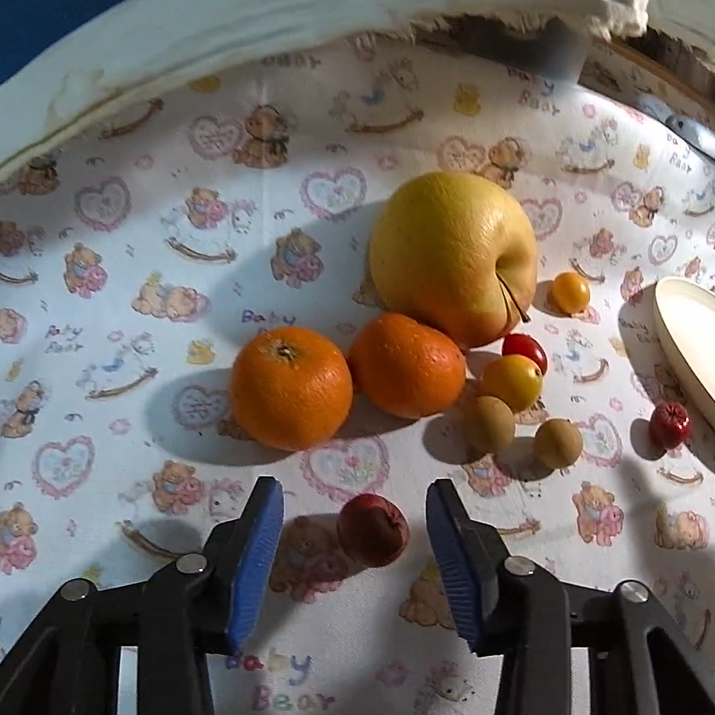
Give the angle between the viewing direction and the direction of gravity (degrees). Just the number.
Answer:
43
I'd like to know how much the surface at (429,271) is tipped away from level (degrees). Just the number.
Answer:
70
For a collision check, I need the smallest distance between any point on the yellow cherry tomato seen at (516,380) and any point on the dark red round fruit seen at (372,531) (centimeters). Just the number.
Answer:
7.2
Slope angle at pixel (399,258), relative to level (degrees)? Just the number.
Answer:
76
